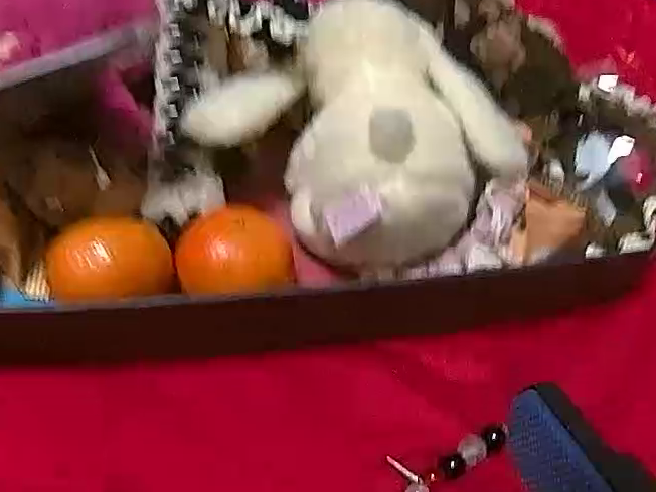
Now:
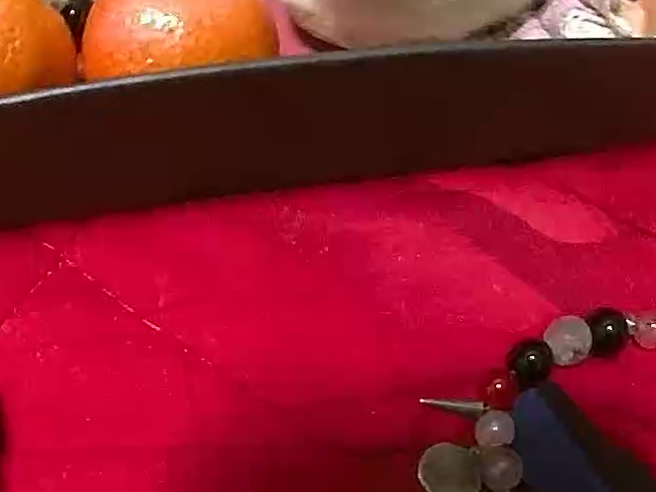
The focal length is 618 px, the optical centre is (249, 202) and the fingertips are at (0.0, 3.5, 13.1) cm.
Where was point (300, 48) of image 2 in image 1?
[302, 257]
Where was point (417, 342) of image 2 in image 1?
[374, 445]
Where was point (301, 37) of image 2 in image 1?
[307, 255]
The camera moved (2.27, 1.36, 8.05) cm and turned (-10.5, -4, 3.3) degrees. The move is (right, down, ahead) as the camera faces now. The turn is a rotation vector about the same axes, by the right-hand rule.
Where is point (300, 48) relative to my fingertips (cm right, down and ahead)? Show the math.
In image 1: (302, 257)
Lens distortion: small
With the camera's turn undone = (302, 257) rotated by (10.5, 4, -3.3) degrees = (346, 139)
Parallax in y = 139 - 48 = 91 px
Pixels from centre = 139 - 202 = -63 px
Depth = (focal length * move down - pixels from centre * move ahead) / parallax = (618 * 1.36 - (-63) * 8.05) / 91 = (840.48 - (-507.15)) / 91 = 1347.63 / 91 = 14.8 cm
Right of the camera = (x - centre x) * depth / focal length = (300 - 249) * 14.8 / 618 = 1.2 cm
Down from the camera = (y - centre y) * depth / focal length = (48 - 202) * 14.8 / 618 = -3.7 cm
Offset = (right, down, depth) - fingertips = (1.2, -3.7, 14.8) - (0.0, 3.5, 13.1) = (1.2, -7.2, 1.7) cm
Would the fingertips close on that exact spot? no
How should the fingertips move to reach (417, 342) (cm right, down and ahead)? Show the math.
In image 1: (374, 445)
Lens distortion: too large to triangulate
Estimated depth ≈ 10.9 cm
Right of the camera ≈ 3.1 cm
Down from the camera ≈ 2.6 cm
Offset = (right, down, depth) - fingertips = (3.1, 2.6, 10.9) - (0.0, 3.5, 13.1) = (3.1, -0.9, -2.2) cm
Would the fingertips close on that exact spot? maybe
